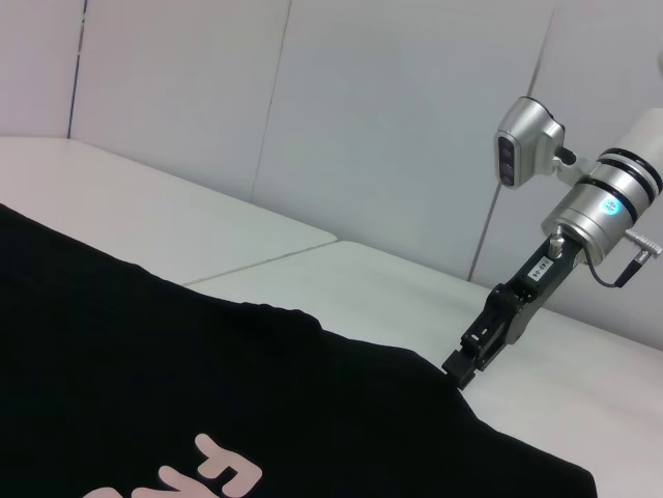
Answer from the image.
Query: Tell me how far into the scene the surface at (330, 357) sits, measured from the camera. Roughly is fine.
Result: About 20 in.
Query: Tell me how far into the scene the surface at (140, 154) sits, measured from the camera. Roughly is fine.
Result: About 42 in.
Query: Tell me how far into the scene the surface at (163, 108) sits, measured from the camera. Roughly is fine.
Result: About 41 in.
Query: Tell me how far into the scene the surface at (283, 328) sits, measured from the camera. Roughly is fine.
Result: About 21 in.
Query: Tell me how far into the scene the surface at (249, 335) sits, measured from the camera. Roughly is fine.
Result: About 21 in.
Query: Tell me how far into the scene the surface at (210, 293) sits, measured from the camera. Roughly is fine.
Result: About 24 in.
